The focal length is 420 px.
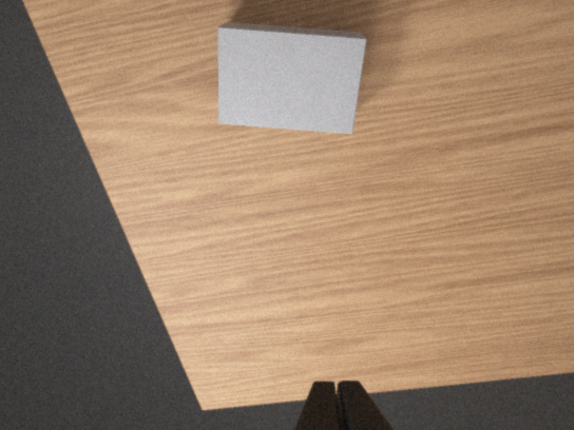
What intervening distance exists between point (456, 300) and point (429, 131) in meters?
0.222

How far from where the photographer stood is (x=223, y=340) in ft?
1.831

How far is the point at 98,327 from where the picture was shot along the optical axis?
5.957 ft

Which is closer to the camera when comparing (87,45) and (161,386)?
(87,45)

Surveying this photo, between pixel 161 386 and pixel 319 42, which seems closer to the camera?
pixel 319 42

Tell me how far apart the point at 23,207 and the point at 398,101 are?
5.154ft

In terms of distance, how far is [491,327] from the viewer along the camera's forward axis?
1.748 feet

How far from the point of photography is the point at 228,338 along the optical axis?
55.6cm

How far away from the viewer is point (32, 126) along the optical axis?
1400 millimetres

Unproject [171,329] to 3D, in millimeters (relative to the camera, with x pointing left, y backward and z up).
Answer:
(152, -551, -151)

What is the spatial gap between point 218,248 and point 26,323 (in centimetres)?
174.8

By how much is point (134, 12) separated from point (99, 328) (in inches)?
68.19

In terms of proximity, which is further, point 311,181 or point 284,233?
point 284,233

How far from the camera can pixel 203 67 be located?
395mm

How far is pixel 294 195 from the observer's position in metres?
0.454

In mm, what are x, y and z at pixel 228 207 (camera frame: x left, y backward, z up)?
(64, -463, 9)

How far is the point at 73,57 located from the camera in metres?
0.394
